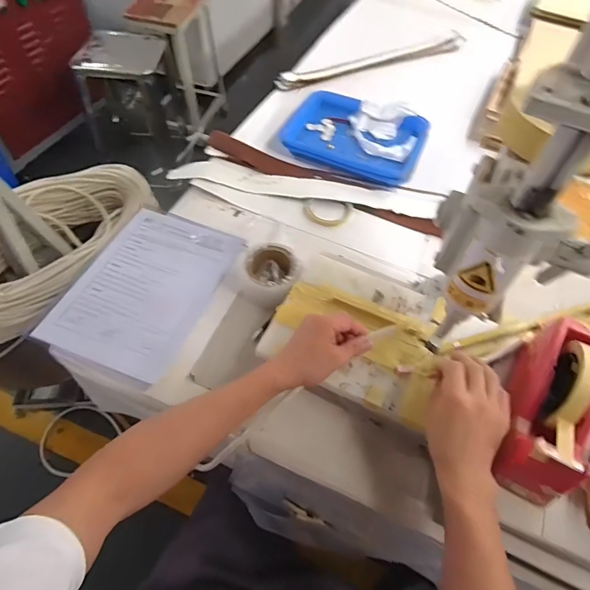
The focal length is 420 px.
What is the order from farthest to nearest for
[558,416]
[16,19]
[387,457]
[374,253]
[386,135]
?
[16,19] > [386,135] > [374,253] > [387,457] > [558,416]

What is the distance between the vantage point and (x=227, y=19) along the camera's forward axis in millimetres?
1867

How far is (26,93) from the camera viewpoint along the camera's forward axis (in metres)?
1.545

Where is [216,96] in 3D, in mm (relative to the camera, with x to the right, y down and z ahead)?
(-360, -914, 1929)

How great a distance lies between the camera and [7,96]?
146.0 cm

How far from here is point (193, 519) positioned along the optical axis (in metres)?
0.682

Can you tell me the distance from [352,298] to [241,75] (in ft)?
6.635

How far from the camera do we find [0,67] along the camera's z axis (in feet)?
4.642

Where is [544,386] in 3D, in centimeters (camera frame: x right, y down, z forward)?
(28.3, 10.3, 47.6)

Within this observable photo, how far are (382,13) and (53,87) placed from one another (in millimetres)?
1283

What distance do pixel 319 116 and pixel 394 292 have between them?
0.496 meters

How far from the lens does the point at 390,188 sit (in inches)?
33.38

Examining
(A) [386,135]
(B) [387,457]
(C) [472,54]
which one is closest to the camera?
(B) [387,457]

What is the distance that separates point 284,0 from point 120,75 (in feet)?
4.137

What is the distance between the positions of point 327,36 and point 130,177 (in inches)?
25.39

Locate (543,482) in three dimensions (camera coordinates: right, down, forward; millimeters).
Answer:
(268, 202, 453)

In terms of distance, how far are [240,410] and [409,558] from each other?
0.318m

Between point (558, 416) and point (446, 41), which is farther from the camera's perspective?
point (446, 41)

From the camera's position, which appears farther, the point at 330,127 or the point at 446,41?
the point at 446,41

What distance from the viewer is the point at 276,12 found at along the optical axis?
7.175 feet

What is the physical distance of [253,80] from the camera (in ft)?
7.469

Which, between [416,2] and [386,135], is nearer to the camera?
[386,135]

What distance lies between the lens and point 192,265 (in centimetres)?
70.0
